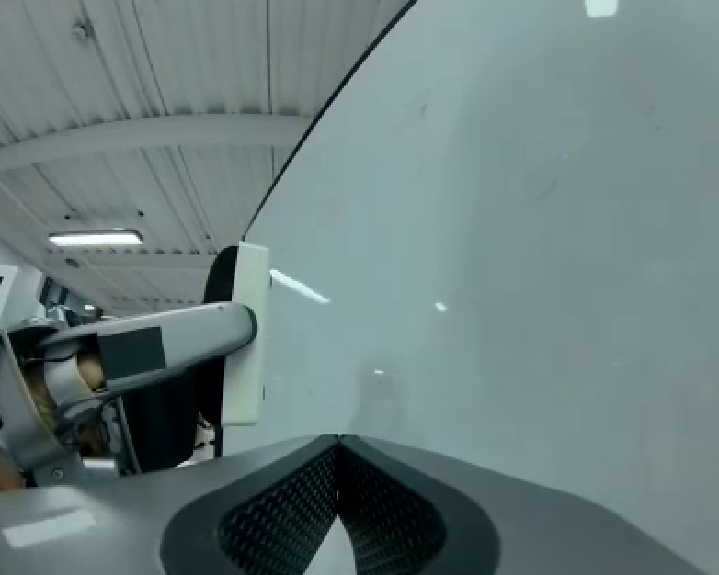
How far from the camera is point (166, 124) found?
1.324 meters

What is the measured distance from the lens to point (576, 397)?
100 mm

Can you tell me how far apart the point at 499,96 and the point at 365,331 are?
0.680 feet

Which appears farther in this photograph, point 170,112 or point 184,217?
point 184,217

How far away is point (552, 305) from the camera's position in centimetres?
12.0

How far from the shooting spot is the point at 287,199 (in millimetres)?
490

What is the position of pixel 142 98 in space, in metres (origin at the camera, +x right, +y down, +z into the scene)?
(-1.248, -1.141, 1.200)

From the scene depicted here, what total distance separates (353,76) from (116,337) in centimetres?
45.5

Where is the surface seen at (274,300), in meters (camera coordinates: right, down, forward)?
(-0.138, 0.020, 0.440)

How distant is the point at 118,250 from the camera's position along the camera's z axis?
2585mm

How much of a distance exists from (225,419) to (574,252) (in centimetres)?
19.1

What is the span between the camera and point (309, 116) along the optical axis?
4.971 feet

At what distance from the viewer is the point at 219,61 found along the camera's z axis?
3.708 feet

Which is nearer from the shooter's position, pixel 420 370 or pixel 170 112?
pixel 420 370

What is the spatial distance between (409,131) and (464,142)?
7.3 centimetres

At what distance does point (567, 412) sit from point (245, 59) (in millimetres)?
1749

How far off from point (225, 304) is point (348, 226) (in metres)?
0.184

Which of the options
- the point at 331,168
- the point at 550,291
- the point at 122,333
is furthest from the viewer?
the point at 331,168

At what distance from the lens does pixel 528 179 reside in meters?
0.142

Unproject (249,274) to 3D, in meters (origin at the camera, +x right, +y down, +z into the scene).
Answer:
(-0.061, -0.008, 0.146)

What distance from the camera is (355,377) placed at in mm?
227

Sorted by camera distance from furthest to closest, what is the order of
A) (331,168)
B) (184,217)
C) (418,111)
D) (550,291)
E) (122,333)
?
(184,217), (331,168), (418,111), (550,291), (122,333)

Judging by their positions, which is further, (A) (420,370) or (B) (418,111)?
(B) (418,111)
